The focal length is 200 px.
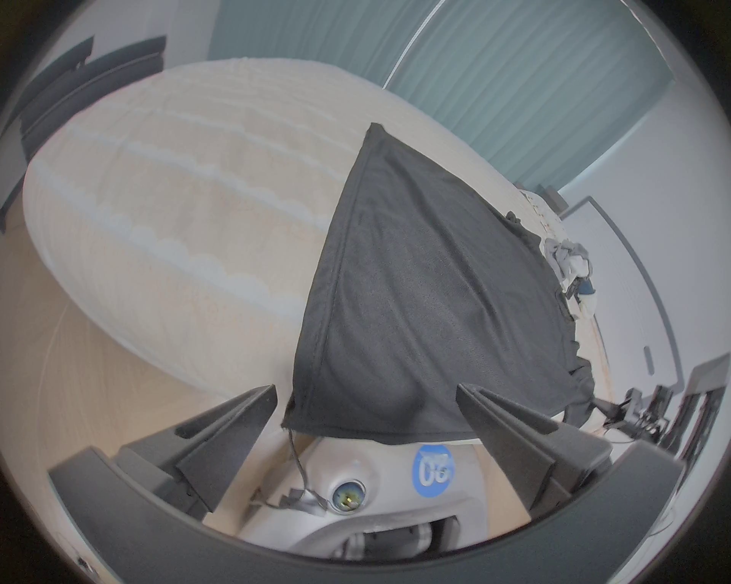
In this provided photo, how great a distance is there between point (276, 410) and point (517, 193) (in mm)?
1473

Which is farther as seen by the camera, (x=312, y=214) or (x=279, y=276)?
(x=312, y=214)

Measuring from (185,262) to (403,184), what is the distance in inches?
9.24

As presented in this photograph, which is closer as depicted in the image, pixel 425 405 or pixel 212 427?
pixel 212 427

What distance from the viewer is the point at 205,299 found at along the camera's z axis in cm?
9.4

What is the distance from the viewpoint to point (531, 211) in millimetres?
889

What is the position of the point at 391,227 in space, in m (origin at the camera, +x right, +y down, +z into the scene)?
(0.025, -0.060, 0.177)

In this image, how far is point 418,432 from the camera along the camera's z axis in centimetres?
11.9

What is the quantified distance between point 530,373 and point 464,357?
14.0 centimetres

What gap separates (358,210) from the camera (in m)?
0.17

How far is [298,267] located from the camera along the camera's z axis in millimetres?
127

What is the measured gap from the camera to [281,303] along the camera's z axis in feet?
0.37

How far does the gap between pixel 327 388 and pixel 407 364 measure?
0.183 feet

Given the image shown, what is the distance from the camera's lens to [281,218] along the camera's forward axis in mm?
137

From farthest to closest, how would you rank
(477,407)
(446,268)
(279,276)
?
(446,268) > (279,276) > (477,407)

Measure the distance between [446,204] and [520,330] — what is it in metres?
0.20

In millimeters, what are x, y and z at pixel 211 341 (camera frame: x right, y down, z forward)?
(-84, 27, 91)

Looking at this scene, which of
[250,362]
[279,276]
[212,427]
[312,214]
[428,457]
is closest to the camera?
[212,427]

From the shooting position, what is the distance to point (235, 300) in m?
0.10

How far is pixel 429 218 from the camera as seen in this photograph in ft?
0.70

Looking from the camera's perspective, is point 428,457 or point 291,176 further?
point 428,457

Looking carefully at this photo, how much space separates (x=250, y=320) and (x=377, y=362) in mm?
80

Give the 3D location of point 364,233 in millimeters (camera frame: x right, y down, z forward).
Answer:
(0, -49, 160)
